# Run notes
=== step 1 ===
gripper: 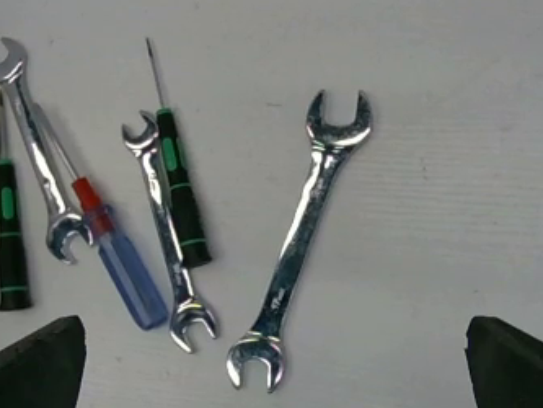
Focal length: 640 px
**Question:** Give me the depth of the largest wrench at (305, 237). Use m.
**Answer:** ~0.369 m.

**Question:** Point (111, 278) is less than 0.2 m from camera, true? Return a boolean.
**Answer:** False

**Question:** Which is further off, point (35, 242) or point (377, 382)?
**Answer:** Point (35, 242).

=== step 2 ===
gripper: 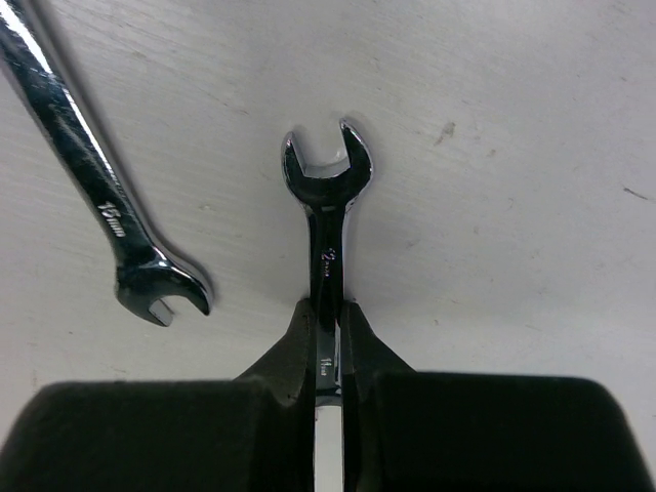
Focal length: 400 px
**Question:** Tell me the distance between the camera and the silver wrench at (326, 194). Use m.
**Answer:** ~0.113 m.

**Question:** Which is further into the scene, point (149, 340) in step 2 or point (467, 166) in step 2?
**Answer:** Point (149, 340) in step 2.

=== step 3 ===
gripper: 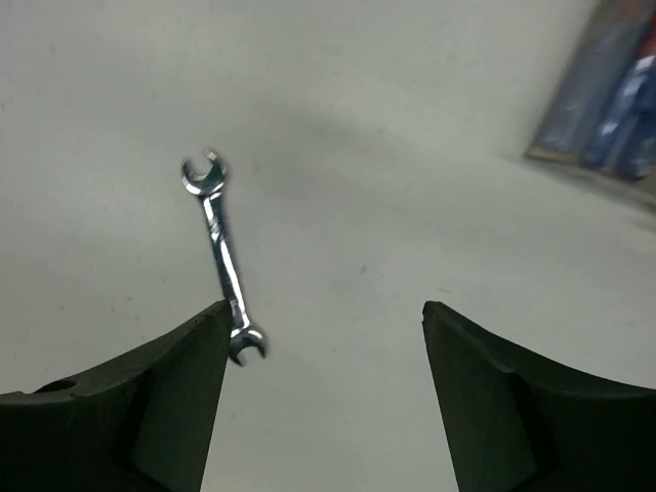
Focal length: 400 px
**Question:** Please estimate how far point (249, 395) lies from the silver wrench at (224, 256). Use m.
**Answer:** ~0.113 m.

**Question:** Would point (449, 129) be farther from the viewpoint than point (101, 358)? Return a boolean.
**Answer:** False

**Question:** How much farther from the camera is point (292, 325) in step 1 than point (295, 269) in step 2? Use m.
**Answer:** 0.230 m.

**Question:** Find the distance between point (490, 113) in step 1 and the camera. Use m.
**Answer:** ~0.352 m.

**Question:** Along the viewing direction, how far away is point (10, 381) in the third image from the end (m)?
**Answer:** ~0.110 m.

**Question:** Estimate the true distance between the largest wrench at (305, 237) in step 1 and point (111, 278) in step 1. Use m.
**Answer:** ~0.121 m.

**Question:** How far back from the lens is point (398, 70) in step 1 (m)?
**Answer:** ~0.367 m.

